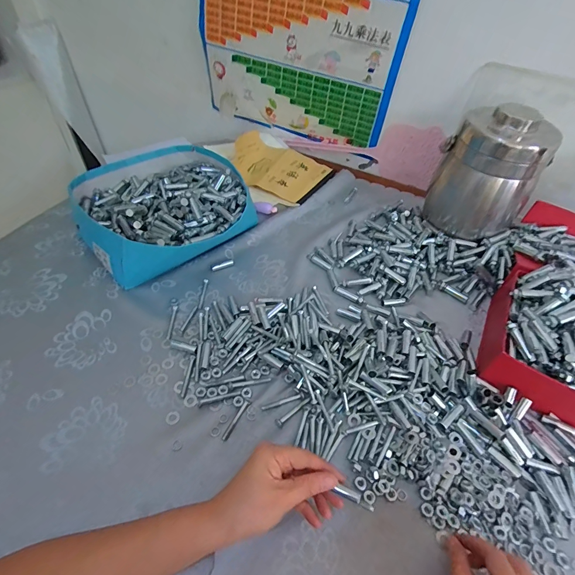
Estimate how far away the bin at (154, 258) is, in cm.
62.5
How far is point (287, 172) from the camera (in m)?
0.79
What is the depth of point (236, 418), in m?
0.42
